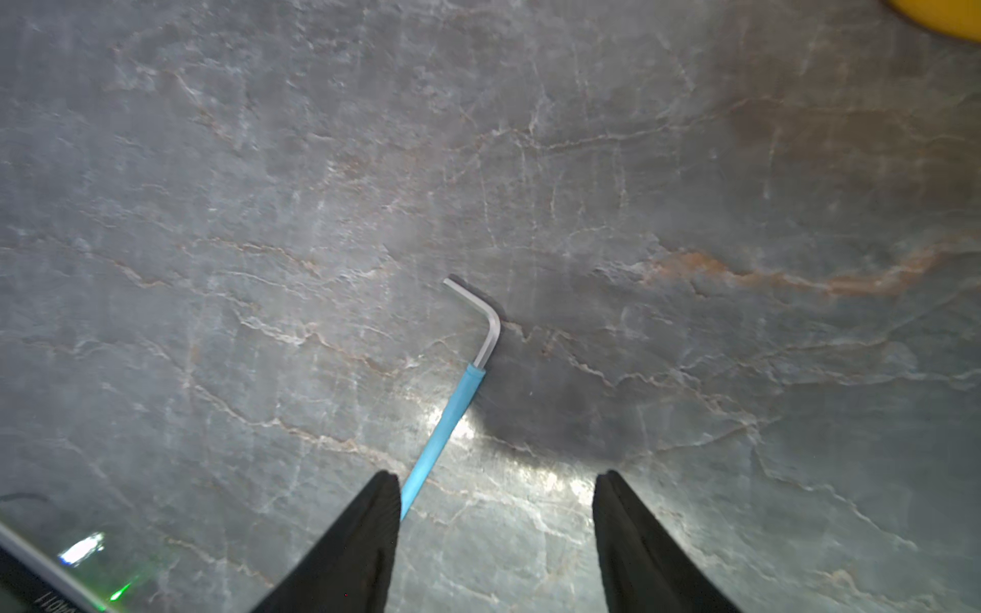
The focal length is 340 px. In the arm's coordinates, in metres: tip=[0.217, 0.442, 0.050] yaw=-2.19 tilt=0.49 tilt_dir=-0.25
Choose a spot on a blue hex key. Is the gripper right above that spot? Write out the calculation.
Blue hex key: at (443, 424)
Spot straight below the gripper: (509, 443)
Offset right in the picture ≈ -0.025 m
Offset up in the picture ≈ 0.006 m
Picture right, in the arm's axes = (cos(yaw), sin(yaw)) = (cos(-2.19), sin(-2.19)) = (-0.580, -0.814)
Picture up, in the arm's axes = (-sin(yaw), cos(yaw)) = (0.814, -0.580)
Move = offset right × picture right + offset up × picture up = -0.025 × (-0.580, -0.814) + 0.006 × (0.814, -0.580) = (0.019, 0.017) m
Goal = tip + move = (0.217, 0.442) + (0.019, 0.017) = (0.236, 0.459) m
Distance to move = √(0.019² + 0.017²) = 0.025 m
Lined up (within 0.02 m)? 0.025 ≥ 0.02, so no
